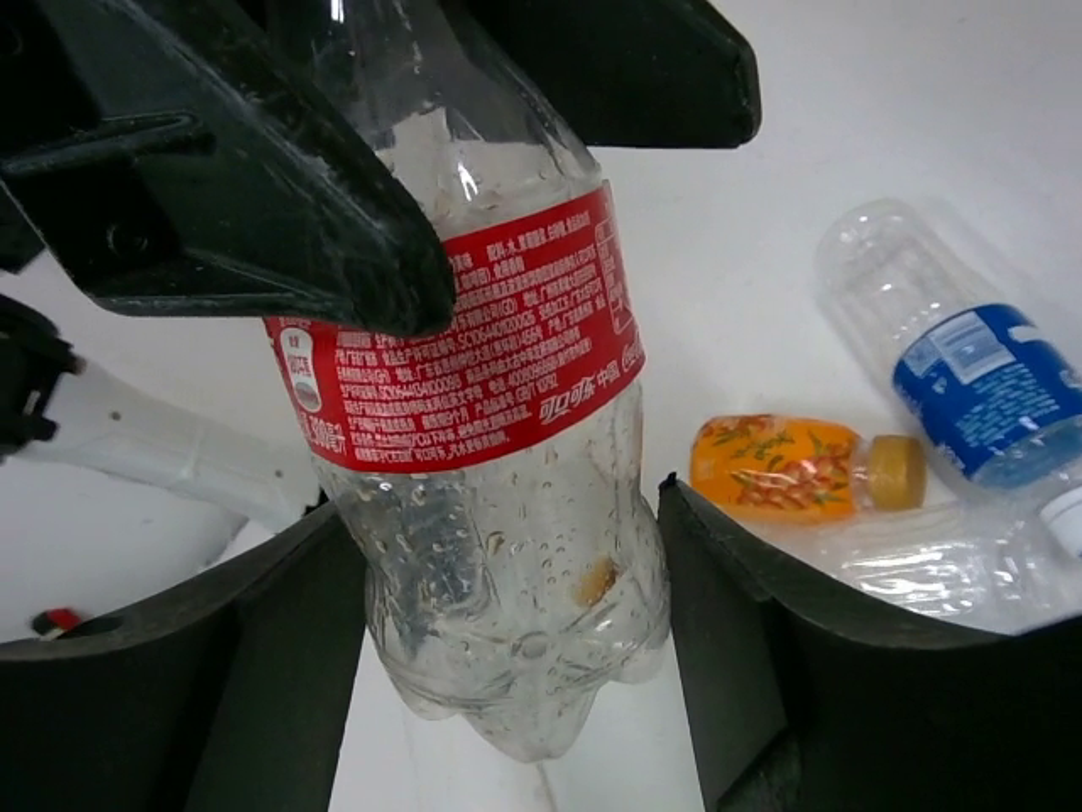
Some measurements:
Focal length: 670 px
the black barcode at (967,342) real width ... 2.4 cm.
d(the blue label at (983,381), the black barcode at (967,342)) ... 2.2 cm.
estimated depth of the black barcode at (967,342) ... 30.6 cm.
